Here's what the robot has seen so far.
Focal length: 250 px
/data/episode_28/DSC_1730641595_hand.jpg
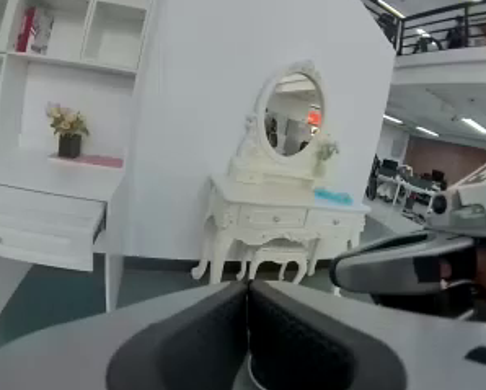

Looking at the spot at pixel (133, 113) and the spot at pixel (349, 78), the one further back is the spot at pixel (349, 78).
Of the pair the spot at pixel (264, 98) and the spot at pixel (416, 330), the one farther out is the spot at pixel (264, 98).
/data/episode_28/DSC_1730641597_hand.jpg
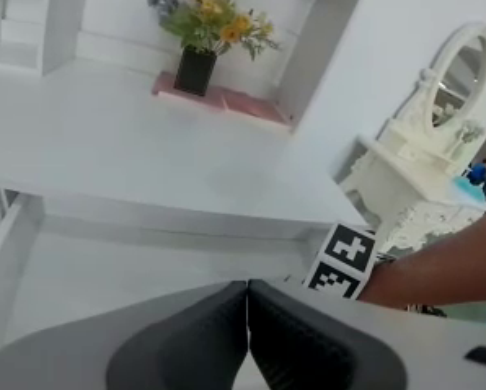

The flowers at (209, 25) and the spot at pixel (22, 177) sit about 0.45 m from each other.
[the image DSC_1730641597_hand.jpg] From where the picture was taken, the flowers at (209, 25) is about 0.45 m away.
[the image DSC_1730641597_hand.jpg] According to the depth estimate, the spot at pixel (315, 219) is 0.43 m from the camera.
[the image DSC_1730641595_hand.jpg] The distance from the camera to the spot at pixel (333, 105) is 1.66 m.
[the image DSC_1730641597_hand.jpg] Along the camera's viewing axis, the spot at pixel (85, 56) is 0.61 m out.
